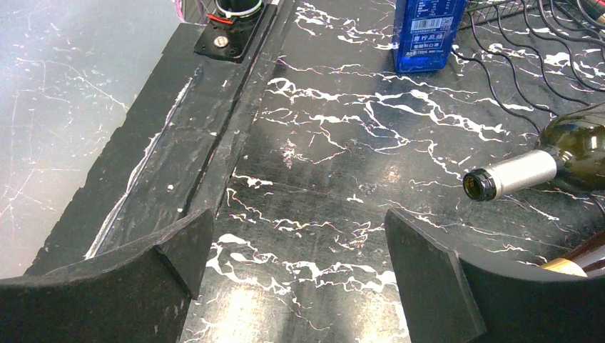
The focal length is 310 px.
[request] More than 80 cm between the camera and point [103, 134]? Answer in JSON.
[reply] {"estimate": false}
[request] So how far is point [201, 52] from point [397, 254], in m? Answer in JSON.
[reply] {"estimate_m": 0.388}
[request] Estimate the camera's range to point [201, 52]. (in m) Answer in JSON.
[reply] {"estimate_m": 0.414}
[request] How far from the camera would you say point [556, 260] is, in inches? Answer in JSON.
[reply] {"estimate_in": 9.2}
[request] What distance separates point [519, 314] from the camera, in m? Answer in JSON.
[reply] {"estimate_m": 0.057}
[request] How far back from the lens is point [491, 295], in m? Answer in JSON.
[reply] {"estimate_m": 0.066}
